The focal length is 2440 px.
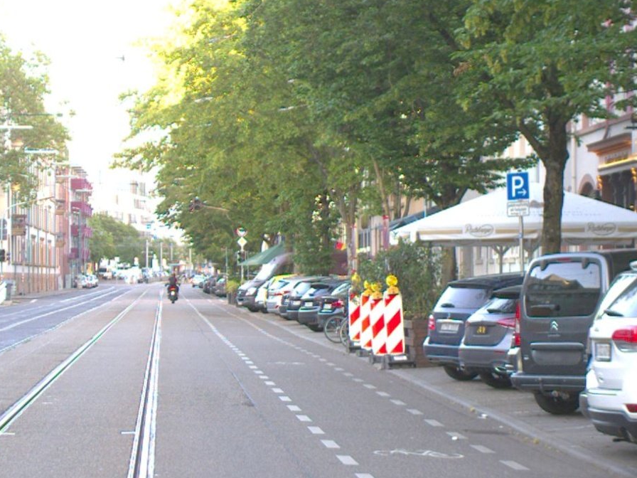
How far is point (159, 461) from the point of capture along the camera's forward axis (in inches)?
788

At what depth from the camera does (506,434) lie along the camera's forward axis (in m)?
24.7

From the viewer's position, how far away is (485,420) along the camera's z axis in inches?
1061

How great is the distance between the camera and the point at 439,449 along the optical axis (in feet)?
72.5

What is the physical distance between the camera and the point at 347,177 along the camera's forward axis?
79306 millimetres

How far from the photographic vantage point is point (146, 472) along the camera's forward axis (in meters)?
18.5

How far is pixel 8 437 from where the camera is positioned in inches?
888

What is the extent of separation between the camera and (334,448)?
21.6m

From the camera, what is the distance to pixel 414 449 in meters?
21.8
